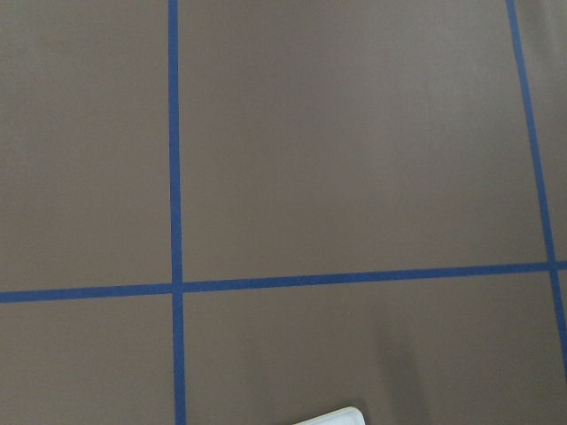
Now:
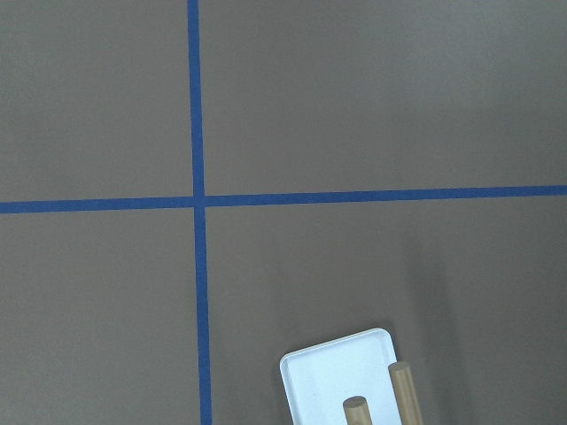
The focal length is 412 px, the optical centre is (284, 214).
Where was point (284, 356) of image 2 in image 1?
out of view
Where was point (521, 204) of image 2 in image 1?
[482, 282]
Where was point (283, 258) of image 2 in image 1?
[257, 341]
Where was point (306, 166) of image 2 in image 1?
[278, 252]
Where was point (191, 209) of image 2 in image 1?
[170, 295]
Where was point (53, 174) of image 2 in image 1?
[39, 265]
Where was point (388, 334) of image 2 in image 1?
[360, 412]
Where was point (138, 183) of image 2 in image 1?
[120, 272]
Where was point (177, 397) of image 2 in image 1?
out of view
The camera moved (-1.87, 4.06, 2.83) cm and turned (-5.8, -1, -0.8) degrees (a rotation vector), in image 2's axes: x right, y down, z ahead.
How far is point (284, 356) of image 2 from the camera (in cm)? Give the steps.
Same point in image 1: out of view, so can't triangulate
Depth by eye ≈ 37.3 cm
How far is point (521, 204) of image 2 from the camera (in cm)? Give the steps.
Same point in image 1: (482, 282)
Lens distortion: small
Without the rotation = (482, 282) rotated by (5.8, 1, 0.8) degrees = (488, 243)
Parallax in y = 243 - 204 = 39 px
Pixels from centre = 243 - 214 = 29 px
Depth = (focal length × move down - pixels from centre × move ahead) / parallax = (412 × 4.06 - 29 × 2.83) / 39 = (1672.72 - 82.07) / 39 = 1590.65 / 39 = 40.8 cm
